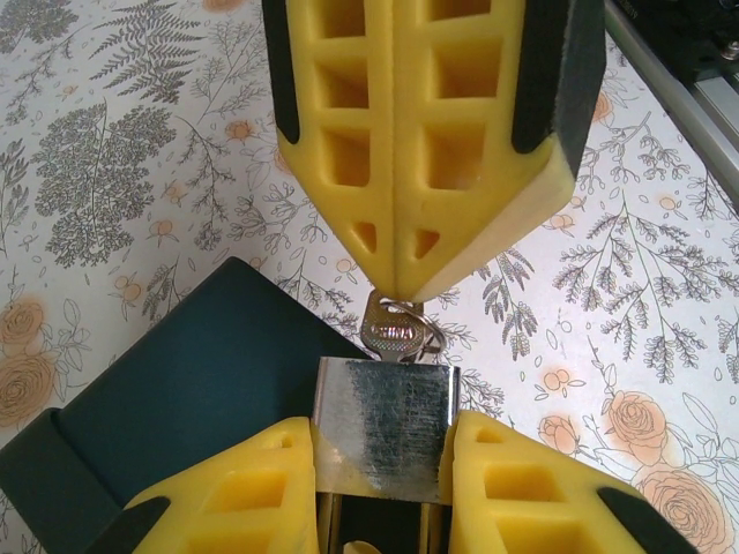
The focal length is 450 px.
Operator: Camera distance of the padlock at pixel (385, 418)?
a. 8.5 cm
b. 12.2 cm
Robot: a
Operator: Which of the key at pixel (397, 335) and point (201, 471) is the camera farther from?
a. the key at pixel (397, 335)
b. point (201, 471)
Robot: a
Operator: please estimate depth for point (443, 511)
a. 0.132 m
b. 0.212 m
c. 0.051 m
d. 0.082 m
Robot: d
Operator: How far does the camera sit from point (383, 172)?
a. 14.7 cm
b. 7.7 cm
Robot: b
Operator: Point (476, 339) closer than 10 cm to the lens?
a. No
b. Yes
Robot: a
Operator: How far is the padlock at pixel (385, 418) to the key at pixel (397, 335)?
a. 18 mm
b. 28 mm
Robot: a
